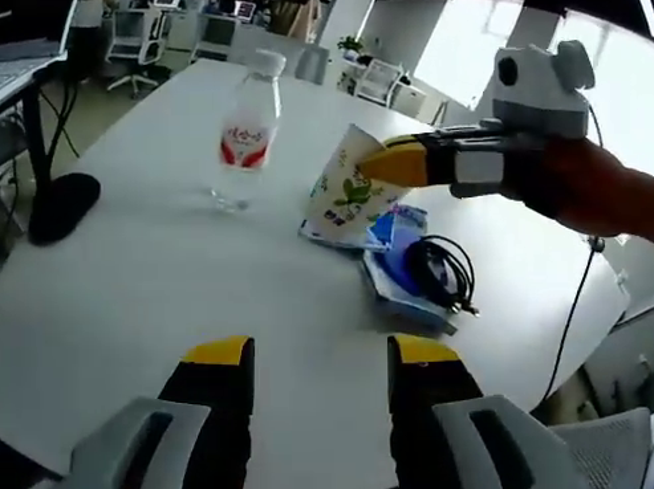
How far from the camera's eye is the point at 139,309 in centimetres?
18.0

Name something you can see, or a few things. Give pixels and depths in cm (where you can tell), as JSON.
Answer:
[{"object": "dark stand", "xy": [65, 190]}, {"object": "cup", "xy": [344, 184], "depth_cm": 19.7}, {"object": "clear water bottle", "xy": [247, 130]}, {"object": "blue pouch", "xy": [393, 285], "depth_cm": 30.4}, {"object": "round white table", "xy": [141, 298], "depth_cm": 18.6}, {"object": "blue packet", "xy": [403, 219], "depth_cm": 40.2}]

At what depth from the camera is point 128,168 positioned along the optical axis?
10.91 inches

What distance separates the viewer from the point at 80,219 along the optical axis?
19.7cm

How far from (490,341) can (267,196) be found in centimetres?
33.6

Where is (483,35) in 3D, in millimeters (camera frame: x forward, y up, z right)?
(2506, 2712, 2135)

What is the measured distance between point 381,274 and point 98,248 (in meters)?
0.288

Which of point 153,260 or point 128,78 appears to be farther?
point 128,78

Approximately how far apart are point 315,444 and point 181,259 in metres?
0.190

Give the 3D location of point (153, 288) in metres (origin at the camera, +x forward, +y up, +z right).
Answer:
(0.197, -0.039, -0.142)

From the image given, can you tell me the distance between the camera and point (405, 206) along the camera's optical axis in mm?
408

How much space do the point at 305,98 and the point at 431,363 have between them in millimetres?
826

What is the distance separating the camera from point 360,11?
13.139ft

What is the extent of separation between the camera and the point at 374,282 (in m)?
0.277

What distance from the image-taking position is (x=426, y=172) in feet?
0.538

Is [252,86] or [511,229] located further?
[511,229]

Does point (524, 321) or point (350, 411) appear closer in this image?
point (350, 411)

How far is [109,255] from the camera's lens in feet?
0.642
